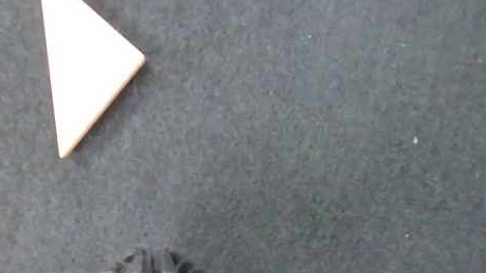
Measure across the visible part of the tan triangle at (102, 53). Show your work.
Real size ≈ 2.3 cm
Endpoints: (48, 60), (139, 50)
Size in the image = sqrt((139 - 48)^2 + (60 - 50)^2) = 92 px
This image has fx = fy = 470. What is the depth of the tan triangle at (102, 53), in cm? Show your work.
Depth = focal length * real size / size in the image = 470 * 2.3 / 92 = 11.8 cm
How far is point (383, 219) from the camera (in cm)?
13.8
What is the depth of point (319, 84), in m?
0.132
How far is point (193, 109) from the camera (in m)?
0.132
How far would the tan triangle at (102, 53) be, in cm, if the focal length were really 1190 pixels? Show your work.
Depth = focal length * real size / size in the image = 1190 * 2.3 / 92 = 29.8 cm
